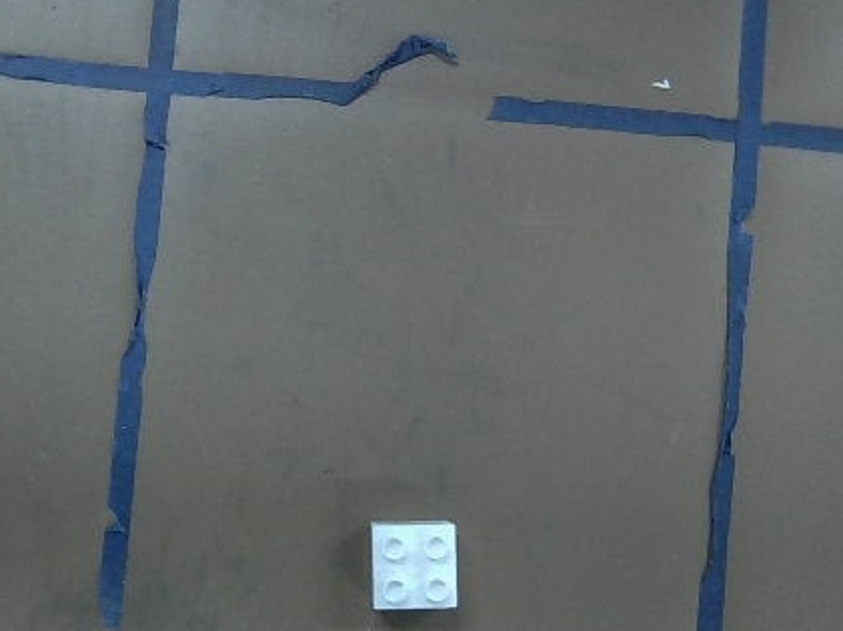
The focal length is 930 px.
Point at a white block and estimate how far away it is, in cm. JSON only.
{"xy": [413, 553], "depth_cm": 34.9}
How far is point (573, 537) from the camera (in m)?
0.37
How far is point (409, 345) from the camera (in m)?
0.37
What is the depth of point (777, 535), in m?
0.37
